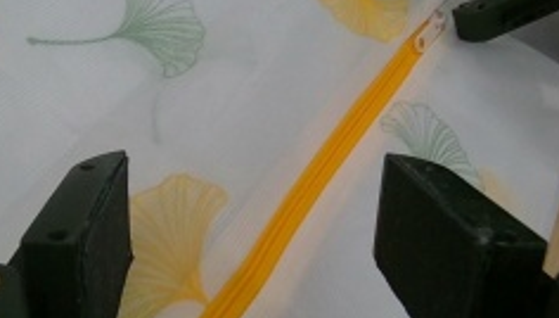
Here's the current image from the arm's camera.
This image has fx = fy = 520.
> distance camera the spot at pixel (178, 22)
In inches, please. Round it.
7
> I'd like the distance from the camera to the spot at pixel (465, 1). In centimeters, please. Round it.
28
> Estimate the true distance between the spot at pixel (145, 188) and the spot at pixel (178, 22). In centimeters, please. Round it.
7
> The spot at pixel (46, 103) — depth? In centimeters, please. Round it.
15
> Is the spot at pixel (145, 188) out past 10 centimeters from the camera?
yes
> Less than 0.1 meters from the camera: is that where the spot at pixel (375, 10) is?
no
